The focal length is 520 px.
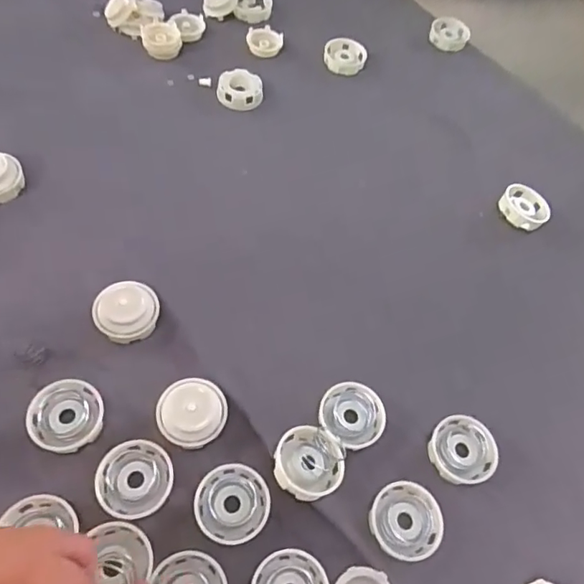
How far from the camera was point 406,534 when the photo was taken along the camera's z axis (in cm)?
45.2

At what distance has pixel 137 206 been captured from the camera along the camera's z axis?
624 mm

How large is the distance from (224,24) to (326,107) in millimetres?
242

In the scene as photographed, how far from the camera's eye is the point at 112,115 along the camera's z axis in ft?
2.262

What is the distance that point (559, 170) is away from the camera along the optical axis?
68.3 centimetres

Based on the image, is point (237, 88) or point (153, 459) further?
point (237, 88)

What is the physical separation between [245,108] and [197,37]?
0.170 metres

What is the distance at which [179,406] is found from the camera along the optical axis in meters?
0.463

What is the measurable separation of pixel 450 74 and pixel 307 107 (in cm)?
24.7

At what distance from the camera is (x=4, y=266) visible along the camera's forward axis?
0.560 m

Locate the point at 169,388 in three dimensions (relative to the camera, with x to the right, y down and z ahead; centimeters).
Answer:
(-11.4, 9.0, 48.2)

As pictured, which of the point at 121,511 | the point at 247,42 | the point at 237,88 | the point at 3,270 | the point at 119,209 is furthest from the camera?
the point at 247,42

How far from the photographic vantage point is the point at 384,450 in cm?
50.0

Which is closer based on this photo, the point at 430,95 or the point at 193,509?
the point at 193,509

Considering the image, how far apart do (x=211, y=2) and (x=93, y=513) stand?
0.731m

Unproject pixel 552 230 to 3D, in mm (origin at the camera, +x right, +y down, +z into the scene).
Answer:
(327, -77, 652)

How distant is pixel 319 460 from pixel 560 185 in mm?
481

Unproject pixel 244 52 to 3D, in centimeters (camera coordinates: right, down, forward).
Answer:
(-7.0, -35.2, 76.3)

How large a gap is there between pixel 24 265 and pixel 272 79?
1.394 ft

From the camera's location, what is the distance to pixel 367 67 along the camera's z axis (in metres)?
0.788

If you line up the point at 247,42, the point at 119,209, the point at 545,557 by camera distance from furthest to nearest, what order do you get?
the point at 247,42 > the point at 119,209 > the point at 545,557

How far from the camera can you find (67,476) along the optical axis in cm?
44.3

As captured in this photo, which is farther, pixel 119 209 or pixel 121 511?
pixel 119 209
